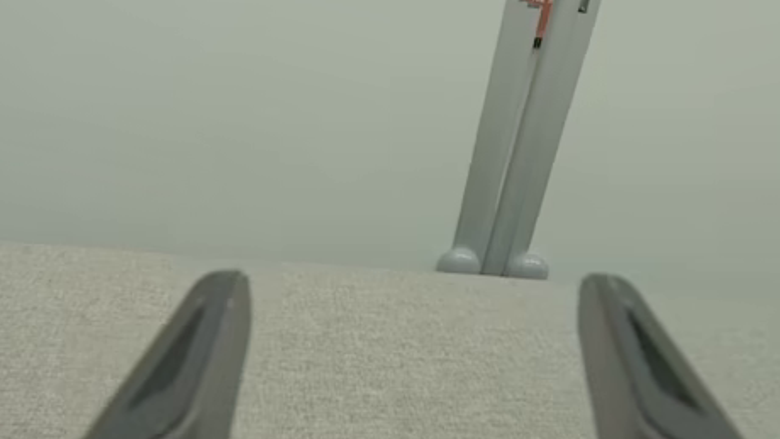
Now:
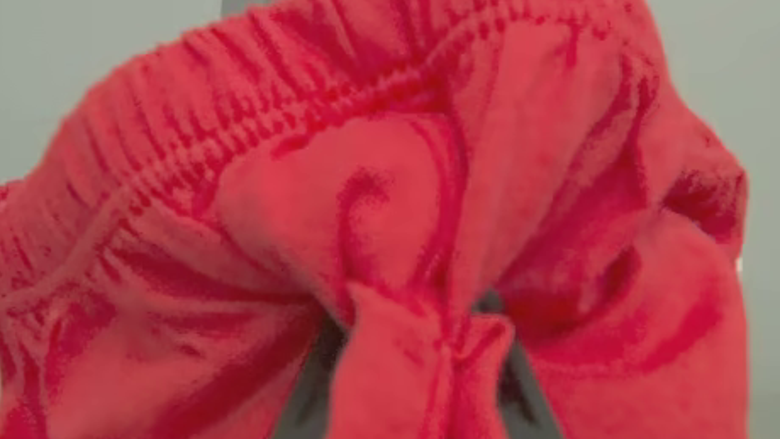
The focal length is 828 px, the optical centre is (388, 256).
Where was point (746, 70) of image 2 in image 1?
out of view
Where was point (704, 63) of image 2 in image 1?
out of view
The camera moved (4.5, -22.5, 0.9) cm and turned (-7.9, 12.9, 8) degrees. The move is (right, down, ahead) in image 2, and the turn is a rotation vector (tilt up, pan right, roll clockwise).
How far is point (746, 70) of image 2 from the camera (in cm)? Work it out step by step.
Same point in image 1: out of view, so can't triangulate
Depth: about 78.4 cm
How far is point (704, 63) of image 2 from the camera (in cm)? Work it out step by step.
Same point in image 1: out of view, so can't triangulate
Depth: about 75.9 cm
